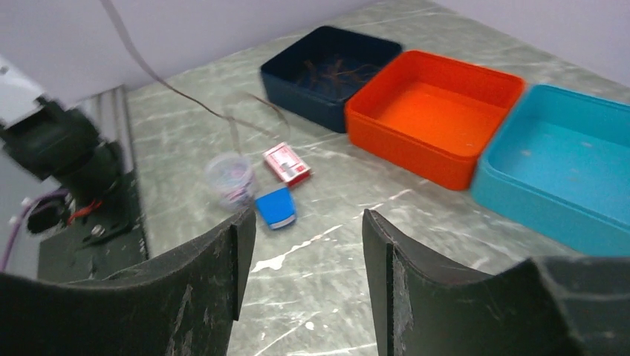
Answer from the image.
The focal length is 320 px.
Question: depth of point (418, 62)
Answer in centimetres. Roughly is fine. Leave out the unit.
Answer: 52

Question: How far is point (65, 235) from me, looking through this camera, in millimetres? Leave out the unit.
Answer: 420

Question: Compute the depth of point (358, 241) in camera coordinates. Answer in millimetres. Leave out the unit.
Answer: 367

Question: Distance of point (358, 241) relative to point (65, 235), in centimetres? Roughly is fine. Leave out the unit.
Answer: 38

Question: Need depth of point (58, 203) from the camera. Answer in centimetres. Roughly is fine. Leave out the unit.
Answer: 46

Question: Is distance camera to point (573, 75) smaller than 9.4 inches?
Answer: No

